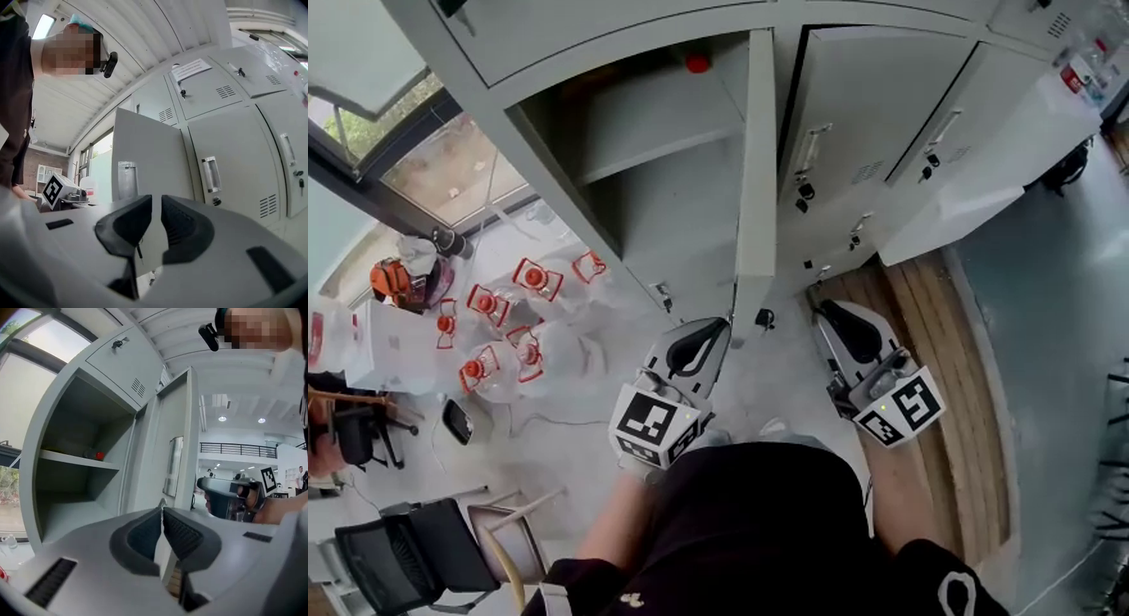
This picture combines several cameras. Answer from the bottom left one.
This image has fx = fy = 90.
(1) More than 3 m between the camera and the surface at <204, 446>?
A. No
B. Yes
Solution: B.
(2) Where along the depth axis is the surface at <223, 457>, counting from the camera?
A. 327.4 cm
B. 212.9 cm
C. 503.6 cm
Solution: C.
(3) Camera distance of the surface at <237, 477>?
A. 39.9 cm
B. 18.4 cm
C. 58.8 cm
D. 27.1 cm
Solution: B.
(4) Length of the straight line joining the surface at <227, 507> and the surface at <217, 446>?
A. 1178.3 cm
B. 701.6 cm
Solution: B.
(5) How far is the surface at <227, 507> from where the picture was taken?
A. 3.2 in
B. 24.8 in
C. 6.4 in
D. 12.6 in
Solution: C.
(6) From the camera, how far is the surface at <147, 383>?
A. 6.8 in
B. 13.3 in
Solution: B.
